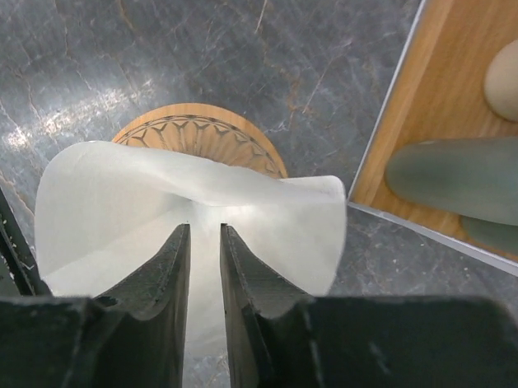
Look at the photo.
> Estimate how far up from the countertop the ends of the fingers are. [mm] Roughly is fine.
208
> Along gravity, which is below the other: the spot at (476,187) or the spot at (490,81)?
spot at (490,81)
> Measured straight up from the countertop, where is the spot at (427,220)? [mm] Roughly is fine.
16
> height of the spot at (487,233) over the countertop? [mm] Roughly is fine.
52
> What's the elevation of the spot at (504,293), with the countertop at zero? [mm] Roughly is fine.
0
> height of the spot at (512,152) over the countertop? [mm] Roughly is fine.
134
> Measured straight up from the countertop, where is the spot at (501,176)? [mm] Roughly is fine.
137
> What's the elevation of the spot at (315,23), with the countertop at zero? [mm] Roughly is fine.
0
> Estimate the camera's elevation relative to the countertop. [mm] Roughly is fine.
354
